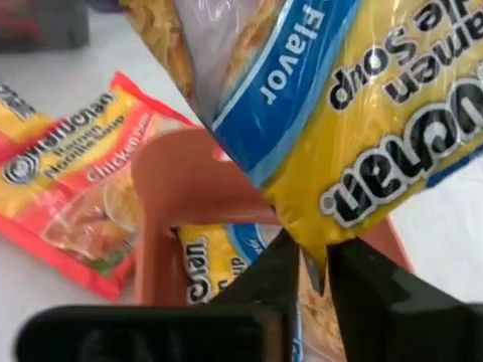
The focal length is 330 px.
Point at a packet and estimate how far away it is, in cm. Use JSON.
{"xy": [55, 197], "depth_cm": 20.5}
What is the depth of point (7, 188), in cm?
20.5
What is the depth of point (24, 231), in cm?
19.6
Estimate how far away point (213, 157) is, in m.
0.219
